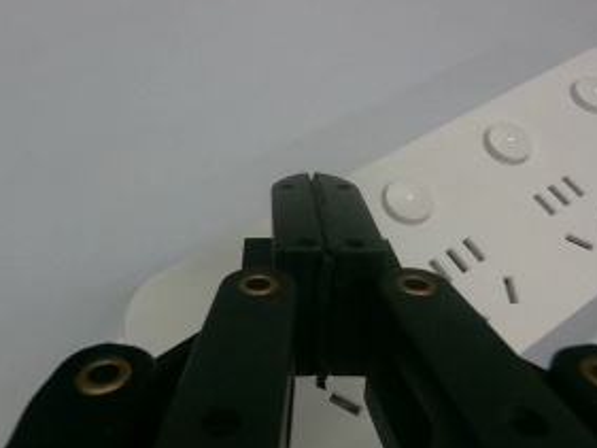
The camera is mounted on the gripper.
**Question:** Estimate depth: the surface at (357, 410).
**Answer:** Looking through the camera, the surface at (357, 410) is about 0.109 m away.

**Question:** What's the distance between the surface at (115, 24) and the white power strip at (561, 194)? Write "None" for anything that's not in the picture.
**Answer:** The Euclidean distance from the surface at (115, 24) to the white power strip at (561, 194) measures 0.199 m.

